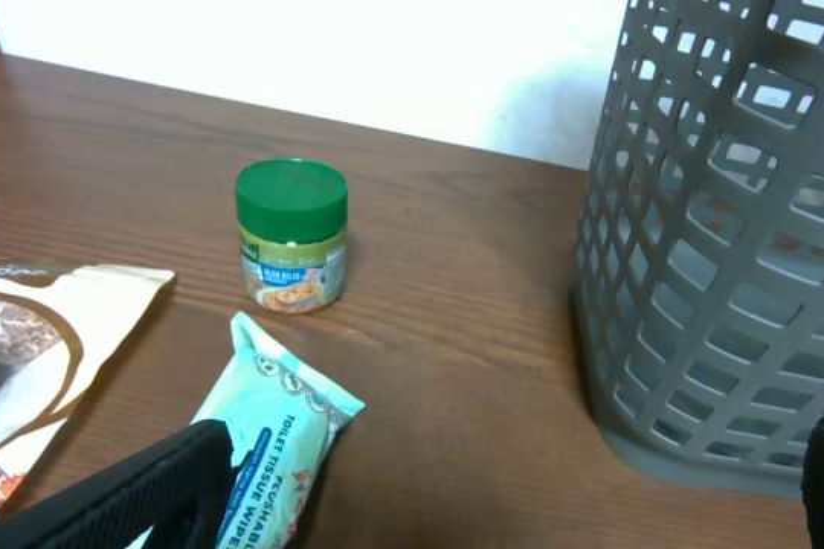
Going straight from the small green-lidded jar at (292, 189) to the teal wipes packet at (284, 409) covers 14 cm.
The small green-lidded jar measures 6 cm across.
The longest side of the small green-lidded jar is approximately 10 cm.
Between the small green-lidded jar and the teal wipes packet at (284, 409), the greater distance from the camera belongs to the small green-lidded jar.
